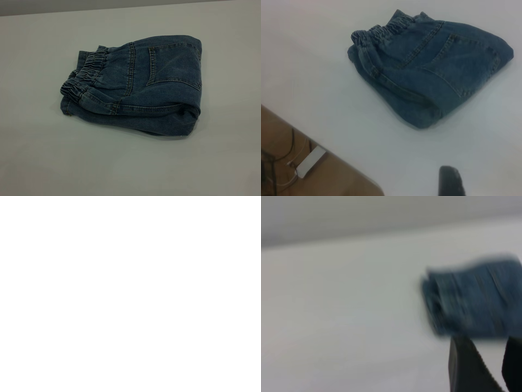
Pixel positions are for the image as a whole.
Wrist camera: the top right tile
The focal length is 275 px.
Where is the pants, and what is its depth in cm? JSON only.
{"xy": [433, 68], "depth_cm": 49.8}
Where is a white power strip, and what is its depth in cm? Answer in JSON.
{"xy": [310, 162], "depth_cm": 149.5}
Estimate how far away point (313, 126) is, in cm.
52.7
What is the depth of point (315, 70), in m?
0.601
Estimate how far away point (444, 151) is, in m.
0.474
